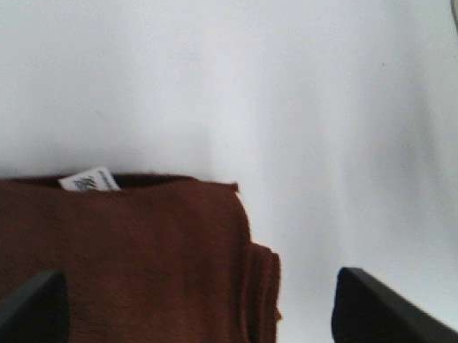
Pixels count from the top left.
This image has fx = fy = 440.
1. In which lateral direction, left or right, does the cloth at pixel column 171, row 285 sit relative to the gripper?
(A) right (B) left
(B) left
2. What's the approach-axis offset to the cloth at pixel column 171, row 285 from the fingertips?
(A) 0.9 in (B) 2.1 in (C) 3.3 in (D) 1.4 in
(C) 3.3 in
